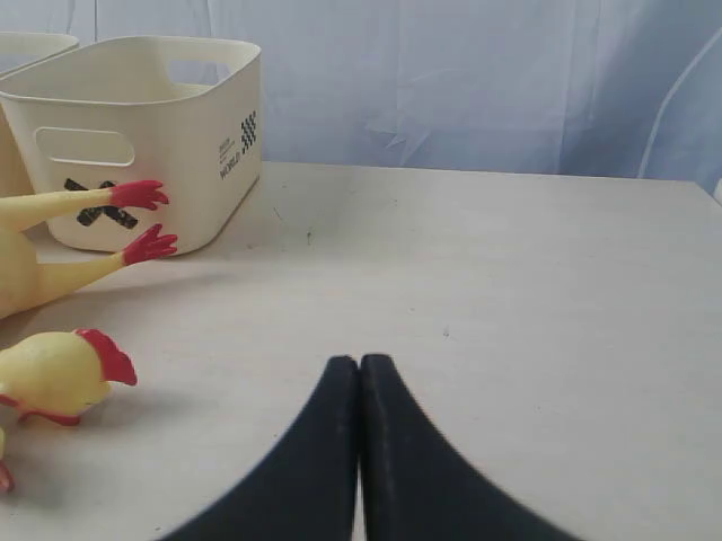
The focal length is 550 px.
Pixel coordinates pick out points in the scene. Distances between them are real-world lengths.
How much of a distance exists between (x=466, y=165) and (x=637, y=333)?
0.384m

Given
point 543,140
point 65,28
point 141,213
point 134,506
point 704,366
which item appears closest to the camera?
point 134,506

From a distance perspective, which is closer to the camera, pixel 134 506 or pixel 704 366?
pixel 134 506

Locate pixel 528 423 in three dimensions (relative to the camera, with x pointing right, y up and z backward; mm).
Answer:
(103, -107, -341)

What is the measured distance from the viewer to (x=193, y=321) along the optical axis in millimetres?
417

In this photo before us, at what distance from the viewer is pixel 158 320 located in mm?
418

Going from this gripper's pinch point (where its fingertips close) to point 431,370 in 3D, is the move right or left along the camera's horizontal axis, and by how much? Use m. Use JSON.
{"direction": "right", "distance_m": 0.049}

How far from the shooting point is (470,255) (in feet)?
1.651

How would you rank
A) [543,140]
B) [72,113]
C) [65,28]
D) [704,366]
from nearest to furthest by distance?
[704,366], [72,113], [543,140], [65,28]

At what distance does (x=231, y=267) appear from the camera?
1.575 feet

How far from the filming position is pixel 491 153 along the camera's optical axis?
739 millimetres

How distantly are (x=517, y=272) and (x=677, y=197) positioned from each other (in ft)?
0.849

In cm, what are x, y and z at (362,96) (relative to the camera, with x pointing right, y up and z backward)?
(0.4, 20.0, -73.6)

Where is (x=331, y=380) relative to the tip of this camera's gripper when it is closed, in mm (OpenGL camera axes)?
(-5, 7, 17)

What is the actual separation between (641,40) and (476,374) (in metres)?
0.488

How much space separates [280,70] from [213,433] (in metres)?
0.536

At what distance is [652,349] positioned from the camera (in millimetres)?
400

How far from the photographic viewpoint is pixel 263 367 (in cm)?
37.7

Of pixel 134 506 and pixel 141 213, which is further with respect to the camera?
pixel 141 213

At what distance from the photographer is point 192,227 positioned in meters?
0.481

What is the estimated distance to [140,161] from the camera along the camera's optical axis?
17.08 inches

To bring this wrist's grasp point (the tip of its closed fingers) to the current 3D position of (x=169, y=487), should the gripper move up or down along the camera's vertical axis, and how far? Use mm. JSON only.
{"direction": "down", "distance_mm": 97}

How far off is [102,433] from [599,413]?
0.301 metres

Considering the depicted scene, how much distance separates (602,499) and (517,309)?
163 millimetres

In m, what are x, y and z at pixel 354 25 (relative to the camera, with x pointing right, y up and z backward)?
(-0.006, 0.276, -0.694)

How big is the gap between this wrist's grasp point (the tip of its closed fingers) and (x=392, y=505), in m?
0.055

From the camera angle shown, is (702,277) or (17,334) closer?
(17,334)
